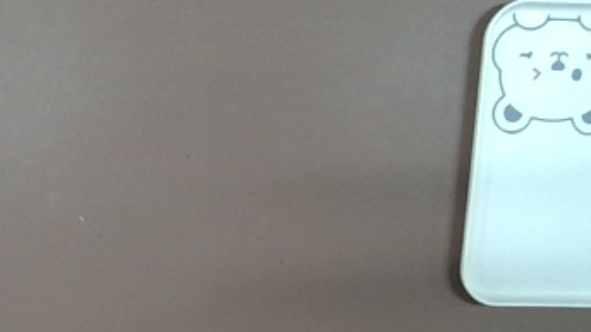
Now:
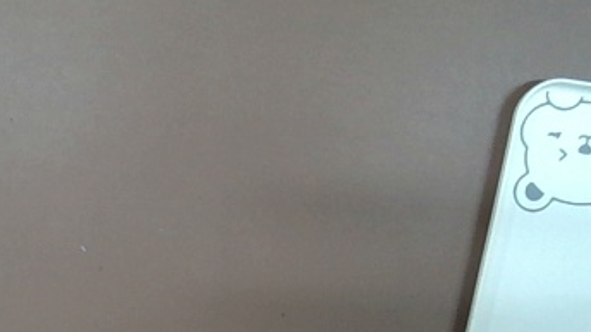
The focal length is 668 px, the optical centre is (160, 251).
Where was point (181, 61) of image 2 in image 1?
[154, 26]
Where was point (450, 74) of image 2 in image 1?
[417, 8]
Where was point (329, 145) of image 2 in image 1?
[307, 91]
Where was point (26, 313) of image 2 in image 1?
[34, 288]
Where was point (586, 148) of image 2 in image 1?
[559, 65]
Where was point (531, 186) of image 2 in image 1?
[509, 108]
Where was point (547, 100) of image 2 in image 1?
[514, 22]
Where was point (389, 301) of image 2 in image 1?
[383, 237]
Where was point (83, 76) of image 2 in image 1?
[62, 52]
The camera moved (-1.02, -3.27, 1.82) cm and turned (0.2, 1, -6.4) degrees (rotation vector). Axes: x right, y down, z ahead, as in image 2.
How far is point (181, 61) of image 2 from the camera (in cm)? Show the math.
Same point in image 1: (154, 26)
Lens distortion: small
Corrected for the turn = (154, 26) rotated by (-0.2, -1, 6.4) degrees = (167, 29)
Disparity in y = 29 − 61 = -32 px
Pixels from centre = 29 − 251 = -222 px
Depth = (focal length × move down − pixels from centre × move ahead) / disparity = (668 × (-3.27) − (-222) × 1.82) / (-32) = (-2184.36 − (-404.04)) / (-32) = -1780.32 / (-32) = 55.6 cm
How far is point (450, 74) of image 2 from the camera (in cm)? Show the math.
Same point in image 1: (417, 8)
Lens distortion: small
Corrected for the turn = (417, 8) rotated by (-0.2, -1, 6.4) degrees = (429, 42)
Disparity in y = 42 − 74 = -32 px
Pixels from centre = 42 − 251 = -209 px
Depth = (focal length × move down − pixels from centre × move ahead) / disparity = (668 × (-3.27) − (-209) × 1.82) / (-32) = (-2184.36 − (-380.38)) / (-32) = -1803.98 / (-32) = 56.4 cm
